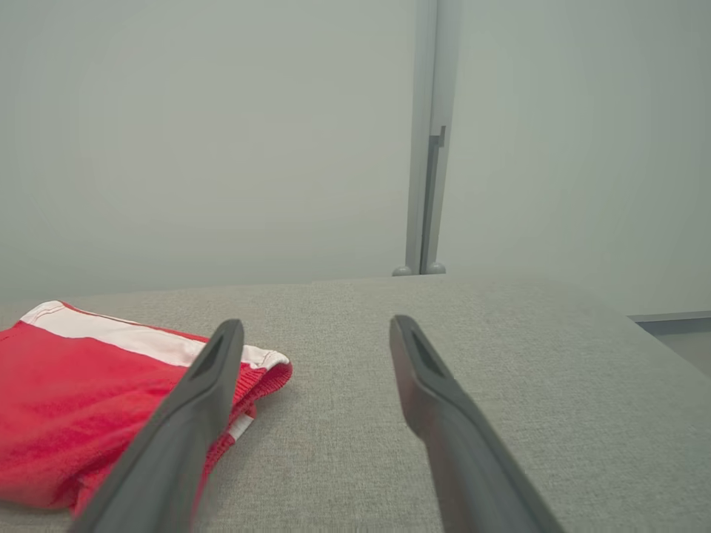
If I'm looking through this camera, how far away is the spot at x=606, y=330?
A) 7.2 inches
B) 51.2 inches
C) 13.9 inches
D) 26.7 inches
C)
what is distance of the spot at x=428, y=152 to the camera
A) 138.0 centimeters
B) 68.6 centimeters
B)
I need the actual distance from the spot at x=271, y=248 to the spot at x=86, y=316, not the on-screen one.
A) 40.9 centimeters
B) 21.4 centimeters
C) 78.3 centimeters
A)
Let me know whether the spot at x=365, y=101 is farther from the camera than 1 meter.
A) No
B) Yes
A)
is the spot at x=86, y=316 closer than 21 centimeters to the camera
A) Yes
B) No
B)
